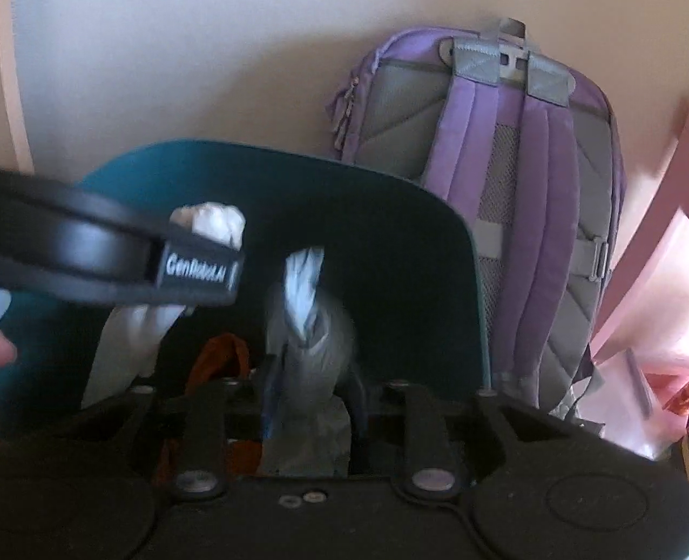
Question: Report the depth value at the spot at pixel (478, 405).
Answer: 3.4 inches.

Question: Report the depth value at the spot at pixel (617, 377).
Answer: 24.1 inches.

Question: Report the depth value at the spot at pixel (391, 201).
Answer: 9.5 inches.

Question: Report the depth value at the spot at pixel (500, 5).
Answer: 13.6 inches.

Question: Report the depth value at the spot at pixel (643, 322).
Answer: 24.7 inches.

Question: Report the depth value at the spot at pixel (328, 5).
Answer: 14.6 inches.

